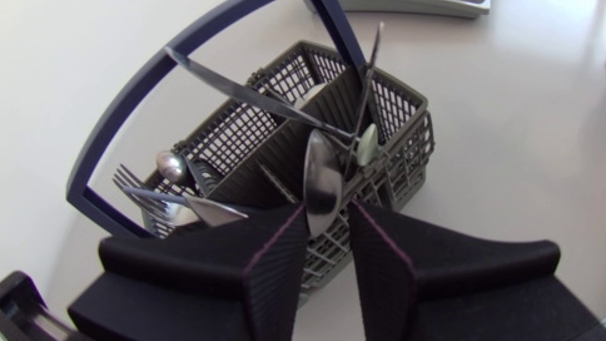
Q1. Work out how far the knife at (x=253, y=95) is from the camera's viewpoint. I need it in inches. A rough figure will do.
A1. Roughly 6in from the viewpoint.

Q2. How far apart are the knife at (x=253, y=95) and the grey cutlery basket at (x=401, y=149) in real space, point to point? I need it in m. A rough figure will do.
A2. Roughly 0.10m.

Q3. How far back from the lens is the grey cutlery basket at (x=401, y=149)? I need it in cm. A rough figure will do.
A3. Roughly 18cm from the viewpoint.

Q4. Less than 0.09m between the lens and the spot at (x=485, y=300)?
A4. Yes.

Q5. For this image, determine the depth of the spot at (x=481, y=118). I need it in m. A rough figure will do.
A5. Maybe 0.27m.

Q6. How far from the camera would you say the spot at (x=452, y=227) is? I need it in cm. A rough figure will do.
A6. It's 23cm away.

